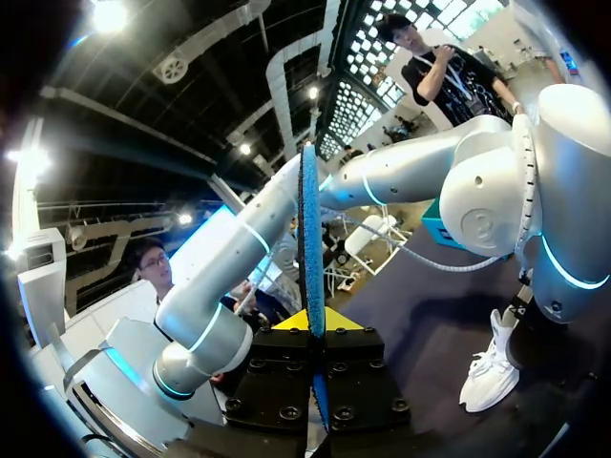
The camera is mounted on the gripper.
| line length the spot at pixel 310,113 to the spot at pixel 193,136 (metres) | 4.4 |
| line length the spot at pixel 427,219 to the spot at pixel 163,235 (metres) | 7.1 |
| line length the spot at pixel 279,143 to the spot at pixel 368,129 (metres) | 3.4 |
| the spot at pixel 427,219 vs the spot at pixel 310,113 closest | spot at pixel 427,219 |
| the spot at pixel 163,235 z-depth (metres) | 5.2 |
